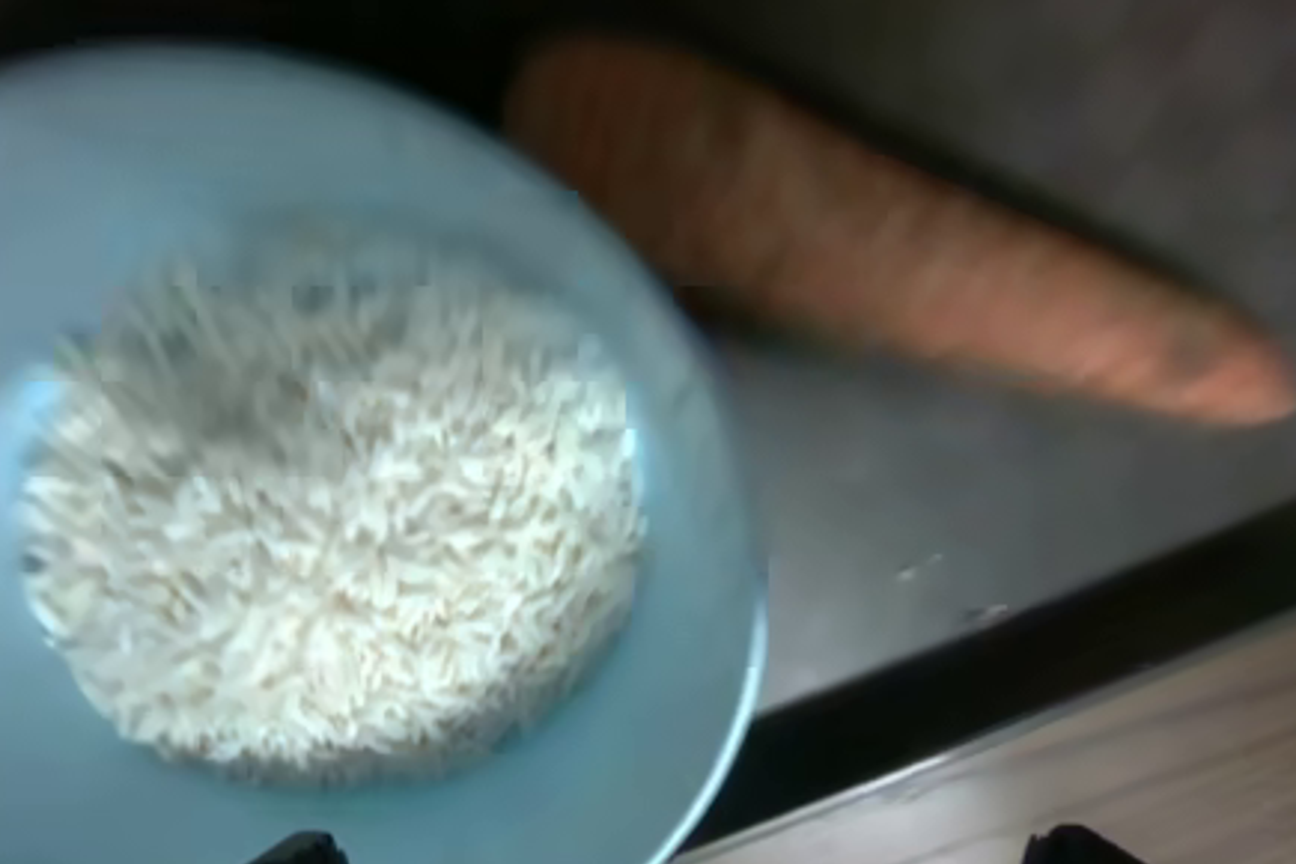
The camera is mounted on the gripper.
Estimate the width of the orange carrot: is it below 4 cm? yes
Does the orange carrot need to be pushed right or left to be horizontally centred in the photo? left
